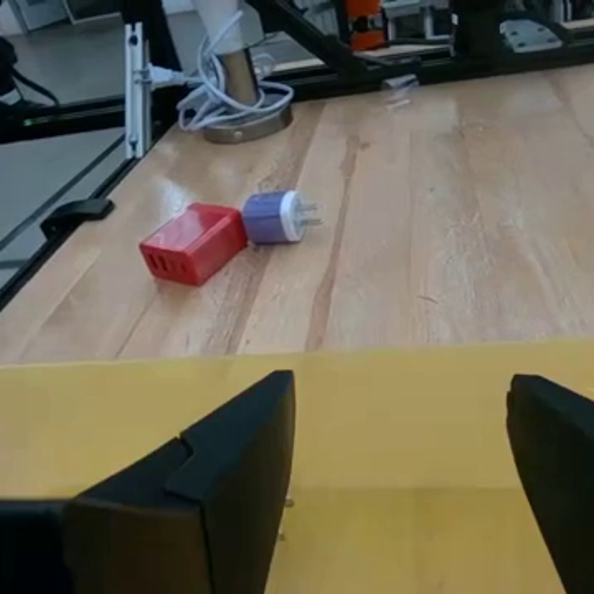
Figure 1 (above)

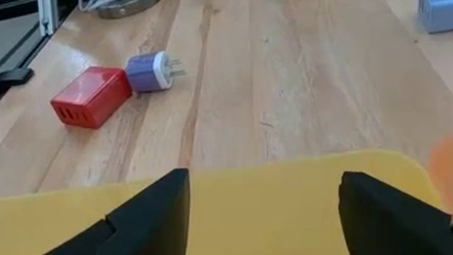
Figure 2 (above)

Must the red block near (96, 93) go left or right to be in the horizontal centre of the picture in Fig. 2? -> Right.
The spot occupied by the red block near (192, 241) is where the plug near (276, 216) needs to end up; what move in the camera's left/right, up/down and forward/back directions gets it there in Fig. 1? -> 5.1 cm left, 1.8 cm down and 1.5 cm back.
